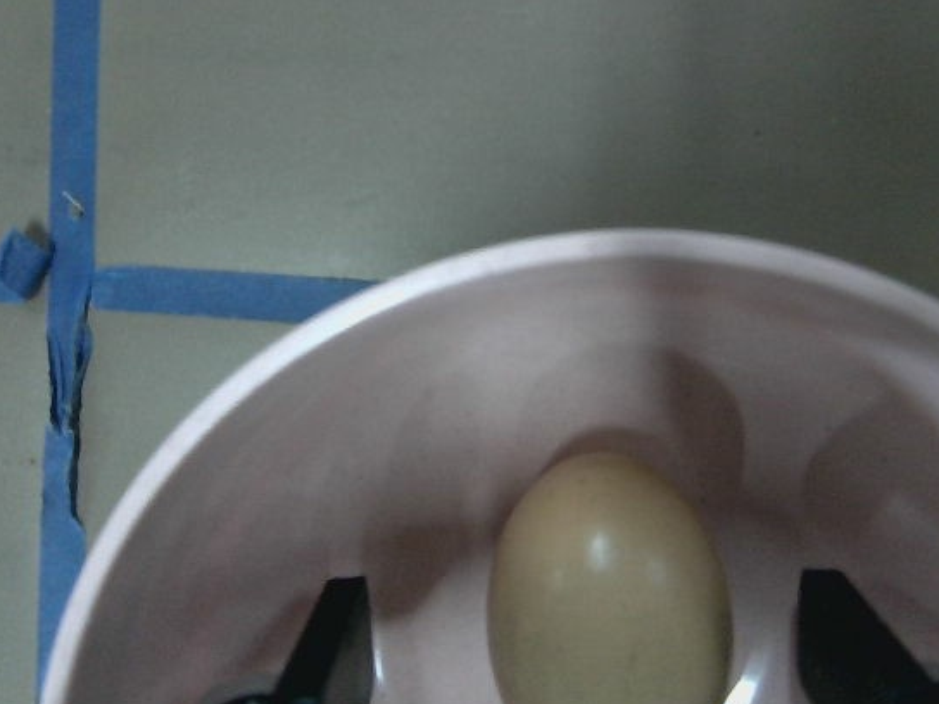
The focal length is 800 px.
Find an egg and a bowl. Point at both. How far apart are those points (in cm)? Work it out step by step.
Egg: at (608, 597), depth ≈ 13.2 cm
Bowl: at (843, 421), depth ≈ 13.6 cm
Offset in the image plane ≈ 4.9 cm
Depth offset = 13.6 − 13.2 = 0.4 cm
Total distance = √(offset in the image plane² + depth offset²) = √(4.9² + 0.4²) = 4.9 cm
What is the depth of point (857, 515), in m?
0.144
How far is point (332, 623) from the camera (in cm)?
12.5
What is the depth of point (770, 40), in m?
0.157
